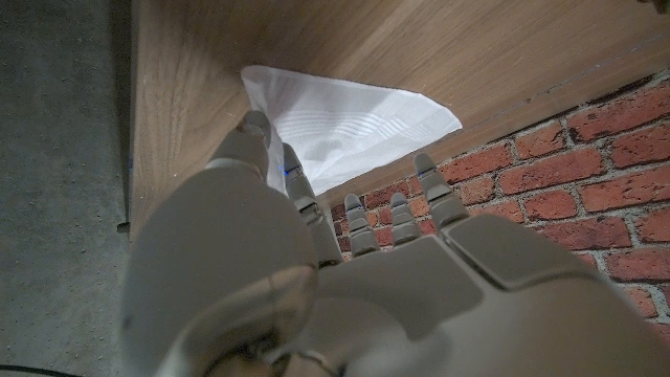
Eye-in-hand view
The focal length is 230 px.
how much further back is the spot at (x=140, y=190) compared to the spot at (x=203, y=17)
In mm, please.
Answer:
The depth of the spot at (x=140, y=190) exceeds that of the spot at (x=203, y=17) by 162 millimetres.
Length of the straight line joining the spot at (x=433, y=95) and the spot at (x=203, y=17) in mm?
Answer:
The vector from the spot at (x=433, y=95) to the spot at (x=203, y=17) has a length of 219 millimetres.
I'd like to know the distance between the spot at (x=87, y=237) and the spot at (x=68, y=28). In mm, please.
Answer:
Between the spot at (x=87, y=237) and the spot at (x=68, y=28), the distance is 599 millimetres.
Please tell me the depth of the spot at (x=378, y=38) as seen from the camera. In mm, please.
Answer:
The depth of the spot at (x=378, y=38) is 143 millimetres.
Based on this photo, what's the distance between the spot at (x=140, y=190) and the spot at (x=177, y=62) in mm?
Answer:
The real-world distance between the spot at (x=140, y=190) and the spot at (x=177, y=62) is approximately 207 millimetres.
